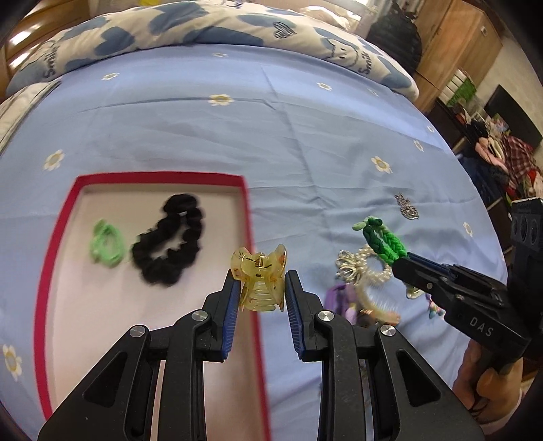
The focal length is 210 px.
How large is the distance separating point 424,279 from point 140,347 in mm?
192

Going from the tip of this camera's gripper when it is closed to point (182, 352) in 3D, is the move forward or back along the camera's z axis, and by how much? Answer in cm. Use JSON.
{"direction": "back", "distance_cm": 7.3}

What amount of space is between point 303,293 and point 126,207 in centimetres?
20.8

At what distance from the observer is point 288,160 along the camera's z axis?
0.951 feet

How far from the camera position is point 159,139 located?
0.853 ft

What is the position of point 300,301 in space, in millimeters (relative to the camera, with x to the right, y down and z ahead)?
(18, 36, 90)

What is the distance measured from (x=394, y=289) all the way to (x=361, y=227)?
123 mm

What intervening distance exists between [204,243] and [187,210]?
37mm

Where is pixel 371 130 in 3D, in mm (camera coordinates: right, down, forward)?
(268, -227, 424)

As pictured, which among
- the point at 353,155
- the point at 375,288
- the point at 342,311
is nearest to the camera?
the point at 342,311

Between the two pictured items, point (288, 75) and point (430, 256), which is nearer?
point (430, 256)

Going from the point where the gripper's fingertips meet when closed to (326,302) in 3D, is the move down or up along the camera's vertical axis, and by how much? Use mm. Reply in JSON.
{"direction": "down", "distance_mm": 45}

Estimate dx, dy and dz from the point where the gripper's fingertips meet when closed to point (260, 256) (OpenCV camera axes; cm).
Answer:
(-0.1, -1.6, -1.5)

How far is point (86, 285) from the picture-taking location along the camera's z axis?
0.479 ft

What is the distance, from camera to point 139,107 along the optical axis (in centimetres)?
28.8

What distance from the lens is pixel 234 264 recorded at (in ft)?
0.369

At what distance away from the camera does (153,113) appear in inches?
11.26

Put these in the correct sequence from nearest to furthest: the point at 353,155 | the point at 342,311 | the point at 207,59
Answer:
the point at 342,311, the point at 353,155, the point at 207,59

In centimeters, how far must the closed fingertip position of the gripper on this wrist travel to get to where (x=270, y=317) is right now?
7.1

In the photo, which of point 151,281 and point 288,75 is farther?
point 288,75

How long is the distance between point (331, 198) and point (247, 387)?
0.246 meters

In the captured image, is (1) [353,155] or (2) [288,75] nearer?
(1) [353,155]

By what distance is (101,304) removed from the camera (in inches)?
5.64

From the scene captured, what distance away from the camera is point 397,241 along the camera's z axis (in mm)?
163

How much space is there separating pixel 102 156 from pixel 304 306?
313mm

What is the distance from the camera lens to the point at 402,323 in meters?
0.191

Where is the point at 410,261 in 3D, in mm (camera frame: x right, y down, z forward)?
(129, 33, 147)
